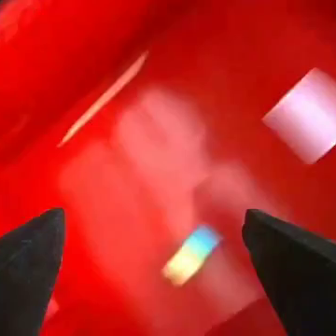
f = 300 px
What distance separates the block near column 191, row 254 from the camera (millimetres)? 398 millimetres
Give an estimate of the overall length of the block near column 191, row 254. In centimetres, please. 9 centimetres
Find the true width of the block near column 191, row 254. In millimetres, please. 38 millimetres
